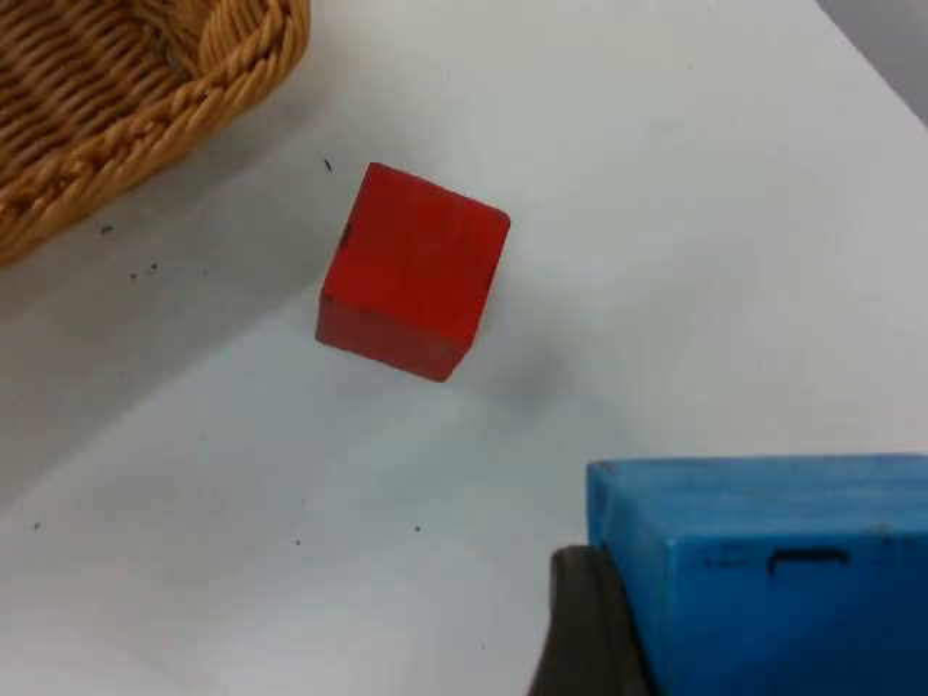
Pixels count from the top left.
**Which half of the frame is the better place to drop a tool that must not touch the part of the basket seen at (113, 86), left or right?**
right

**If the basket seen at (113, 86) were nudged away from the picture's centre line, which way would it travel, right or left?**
left

